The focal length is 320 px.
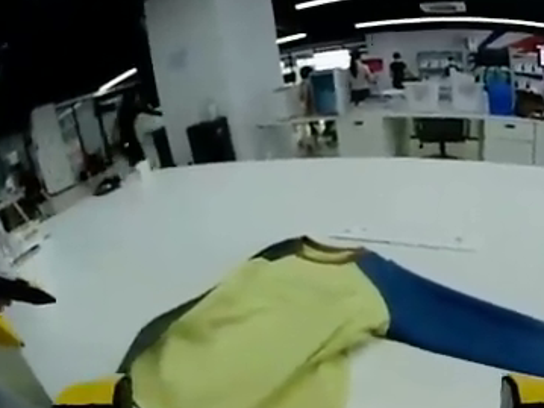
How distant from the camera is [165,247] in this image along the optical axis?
0.776 metres

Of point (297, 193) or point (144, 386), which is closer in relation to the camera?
point (144, 386)

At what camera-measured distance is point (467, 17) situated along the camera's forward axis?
465.7 centimetres

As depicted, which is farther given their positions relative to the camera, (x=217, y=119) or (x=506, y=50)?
(x=506, y=50)

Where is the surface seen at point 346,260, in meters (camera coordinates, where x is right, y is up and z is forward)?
(0.131, -0.099, 0.553)

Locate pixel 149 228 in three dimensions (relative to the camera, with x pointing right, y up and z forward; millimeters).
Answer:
(-380, -66, 940)

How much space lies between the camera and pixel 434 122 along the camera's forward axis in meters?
2.853

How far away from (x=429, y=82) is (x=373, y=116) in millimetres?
516

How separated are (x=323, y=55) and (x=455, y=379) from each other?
5321 millimetres

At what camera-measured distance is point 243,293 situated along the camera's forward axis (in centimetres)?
51.1

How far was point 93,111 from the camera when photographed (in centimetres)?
572.2

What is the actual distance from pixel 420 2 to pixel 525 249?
6309 millimetres

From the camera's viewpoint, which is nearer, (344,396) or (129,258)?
(344,396)

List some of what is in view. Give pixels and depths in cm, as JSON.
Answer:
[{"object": "garment", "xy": [270, 361], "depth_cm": 36.9}, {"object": "large white counter", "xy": [293, 202], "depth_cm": 88.0}, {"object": "thin pale strip", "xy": [399, 241], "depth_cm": 58.1}]

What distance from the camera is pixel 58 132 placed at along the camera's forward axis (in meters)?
5.220

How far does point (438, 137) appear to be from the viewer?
2889mm

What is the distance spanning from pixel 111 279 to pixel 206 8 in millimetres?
2889

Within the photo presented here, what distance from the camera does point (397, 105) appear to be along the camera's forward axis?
2.532 m
